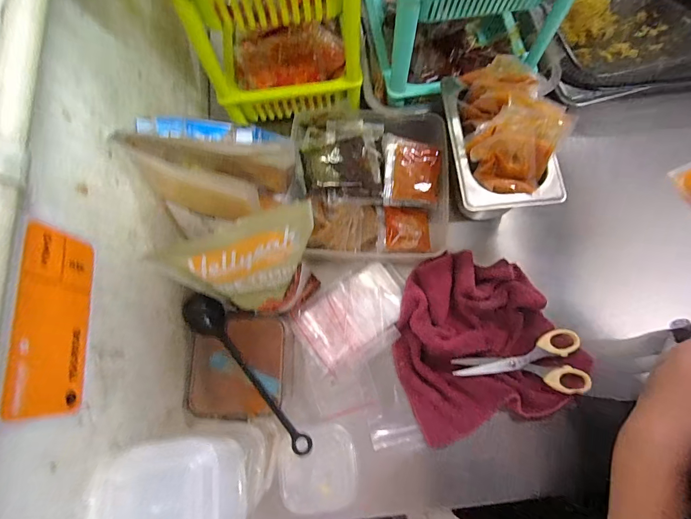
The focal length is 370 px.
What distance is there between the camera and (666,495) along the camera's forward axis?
10.59 inches

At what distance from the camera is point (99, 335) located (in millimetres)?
272

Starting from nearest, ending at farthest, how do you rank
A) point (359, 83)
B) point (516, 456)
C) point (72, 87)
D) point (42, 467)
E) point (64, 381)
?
point (42, 467) → point (64, 381) → point (72, 87) → point (516, 456) → point (359, 83)

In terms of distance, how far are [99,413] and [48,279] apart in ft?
0.33

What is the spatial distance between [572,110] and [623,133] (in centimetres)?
8.2

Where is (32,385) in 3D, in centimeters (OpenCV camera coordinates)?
(-18.0, 7.2, 21.1)

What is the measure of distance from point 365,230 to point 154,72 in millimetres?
297

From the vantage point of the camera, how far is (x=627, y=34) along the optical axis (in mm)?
561

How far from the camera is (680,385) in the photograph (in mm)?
297

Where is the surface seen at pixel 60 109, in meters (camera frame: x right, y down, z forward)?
(-0.202, -0.106, 0.260)

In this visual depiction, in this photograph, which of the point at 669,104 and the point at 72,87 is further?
the point at 669,104

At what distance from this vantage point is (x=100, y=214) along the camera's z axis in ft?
0.95

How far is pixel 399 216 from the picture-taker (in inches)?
18.85

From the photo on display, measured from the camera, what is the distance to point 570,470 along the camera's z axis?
1.293 feet

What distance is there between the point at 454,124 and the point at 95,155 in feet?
1.21

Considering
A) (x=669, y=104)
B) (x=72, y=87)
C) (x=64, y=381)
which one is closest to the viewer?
(x=64, y=381)

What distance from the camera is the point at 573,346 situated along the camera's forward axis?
1.430 ft

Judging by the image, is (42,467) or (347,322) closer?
(42,467)

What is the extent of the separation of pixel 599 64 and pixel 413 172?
13.43 inches

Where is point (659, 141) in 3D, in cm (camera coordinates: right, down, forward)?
(45.5, -17.1, 53.3)

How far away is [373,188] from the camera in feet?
1.52

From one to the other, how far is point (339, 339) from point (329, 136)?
0.26 metres

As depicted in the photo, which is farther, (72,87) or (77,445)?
(72,87)
